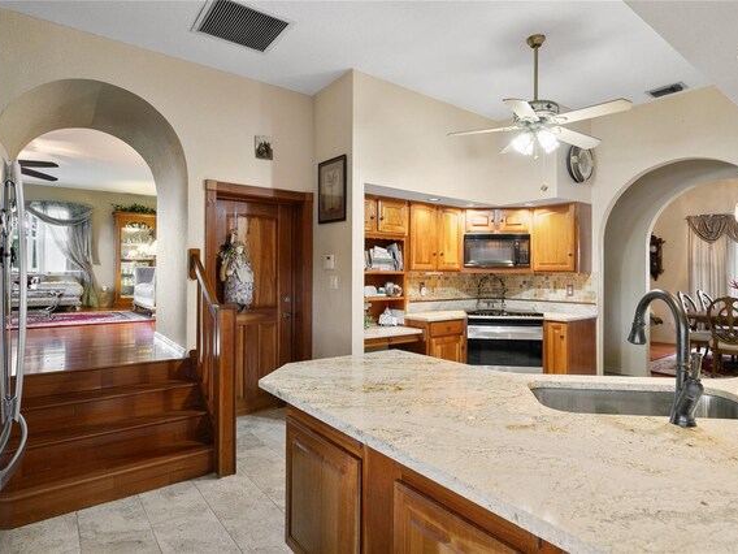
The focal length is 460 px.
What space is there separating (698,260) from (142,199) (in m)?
12.1

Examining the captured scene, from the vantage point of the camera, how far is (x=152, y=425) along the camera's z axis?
3.23 m

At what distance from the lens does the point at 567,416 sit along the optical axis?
4.63ft

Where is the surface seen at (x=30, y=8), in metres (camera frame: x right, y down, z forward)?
(-2.33, -1.85, 3.23)

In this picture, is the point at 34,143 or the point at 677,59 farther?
the point at 34,143

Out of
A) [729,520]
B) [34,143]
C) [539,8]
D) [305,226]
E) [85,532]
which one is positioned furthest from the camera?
[34,143]

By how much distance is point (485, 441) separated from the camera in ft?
3.97

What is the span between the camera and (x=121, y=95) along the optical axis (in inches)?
150

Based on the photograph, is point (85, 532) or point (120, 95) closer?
point (85, 532)

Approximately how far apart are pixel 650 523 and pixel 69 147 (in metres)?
8.23

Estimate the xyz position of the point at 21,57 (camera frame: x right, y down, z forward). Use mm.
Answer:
(-2430, -1533, 3292)

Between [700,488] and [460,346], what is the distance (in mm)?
4060

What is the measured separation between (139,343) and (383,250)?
2734 millimetres

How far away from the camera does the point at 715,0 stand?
153 cm

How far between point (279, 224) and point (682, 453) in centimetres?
409

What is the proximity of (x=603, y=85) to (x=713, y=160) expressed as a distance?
1.58 metres

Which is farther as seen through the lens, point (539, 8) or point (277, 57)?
point (277, 57)

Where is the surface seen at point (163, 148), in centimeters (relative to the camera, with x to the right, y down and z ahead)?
(-188, -117, 427)

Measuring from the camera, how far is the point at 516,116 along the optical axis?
318 centimetres

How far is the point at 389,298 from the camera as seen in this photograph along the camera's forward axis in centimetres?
489

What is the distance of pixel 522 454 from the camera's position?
3.67 feet

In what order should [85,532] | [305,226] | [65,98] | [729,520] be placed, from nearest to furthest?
1. [729,520]
2. [85,532]
3. [65,98]
4. [305,226]

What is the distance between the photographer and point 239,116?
4.23 meters
